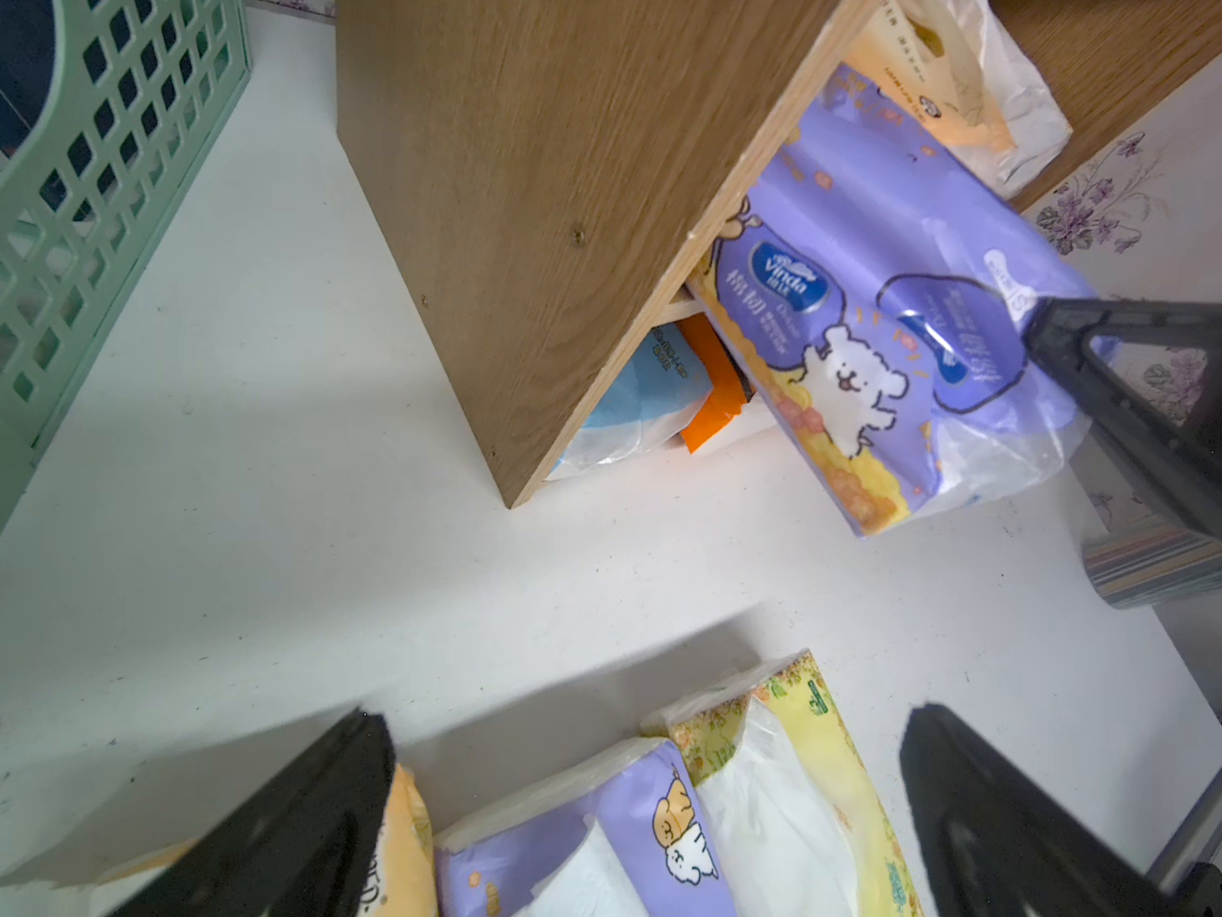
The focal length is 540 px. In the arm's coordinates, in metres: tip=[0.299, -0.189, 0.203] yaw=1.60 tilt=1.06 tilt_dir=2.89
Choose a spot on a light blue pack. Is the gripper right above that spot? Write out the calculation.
Light blue pack: pixel (646, 383)
Where the gripper would land: (462, 751)
Gap right in the picture ≈ 0.059 m
Gap up in the picture ≈ 0.163 m
Picture right, in the arm's axes = (cos(yaw), sin(yaw)) = (cos(1.60), sin(1.60)) = (-0.029, 1.000)
Picture up, in the arm's axes = (-sin(yaw), cos(yaw)) = (-1.000, -0.029)
Move = gap right × picture right + gap up × picture up = 0.059 × (-0.029, 1.000) + 0.163 × (-1.000, -0.029) = (-0.165, 0.054) m
Target = tip + move = (0.299, -0.189) + (-0.165, 0.054) = (0.134, -0.135) m
Length of the move = √((-0.165)² + 0.054²) = 0.174 m
Lined up (within 0.02 m)? 0.174 ≥ 0.02, so no
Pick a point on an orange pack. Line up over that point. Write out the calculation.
Orange pack: pixel (722, 400)
Where the gripper would land: (462, 751)
Gap right in the picture ≈ 0.103 m
Gap up in the picture ≈ 0.161 m
Picture right, in the arm's axes = (cos(yaw), sin(yaw)) = (cos(1.60), sin(1.60)) = (-0.029, 1.000)
Picture up, in the arm's axes = (-sin(yaw), cos(yaw)) = (-1.000, -0.029)
Move = gap right × picture right + gap up × picture up = 0.103 × (-0.029, 1.000) + 0.161 × (-1.000, -0.029) = (-0.164, 0.098) m
Target = tip + move = (0.299, -0.189) + (-0.164, 0.098) = (0.135, -0.091) m
Length of the move = √((-0.164)² + 0.098²) = 0.191 m
Lined up before the move (within 0.02 m)? 0.191 ≥ 0.02, so no
